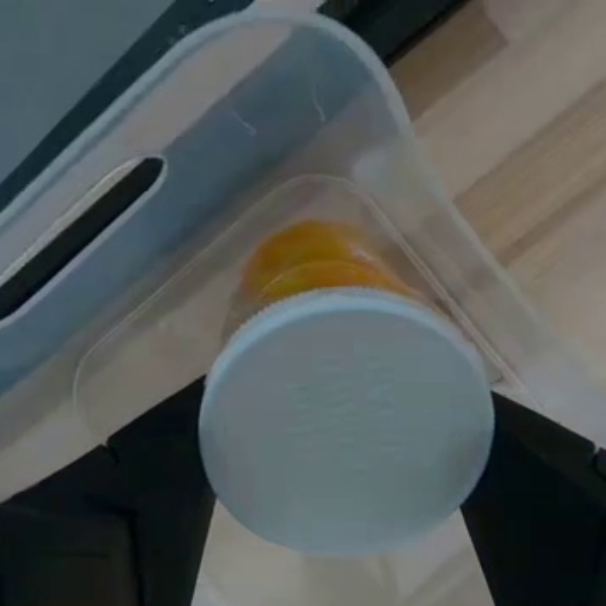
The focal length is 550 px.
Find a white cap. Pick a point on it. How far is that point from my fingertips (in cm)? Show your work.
Where the fingertips would meet: pixel (340, 409), depth ≈ 11.0 cm
White cap: pixel (347, 424), depth ≈ 7.5 cm
Ahead = object depth - fingertip depth = 7.5 - 11.0 = -3.5 cm
Right of the fingertips ≈ -0.2 cm
Down from the fingertips ≈ -0.4 cm
Total distance = √(ahead² + right² + down²) = √((-3.5)² + (-0.2)² + (-0.4)²) = 3.5 cm
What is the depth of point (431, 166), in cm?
15.6
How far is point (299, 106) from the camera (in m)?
0.14
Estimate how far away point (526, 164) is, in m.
0.15
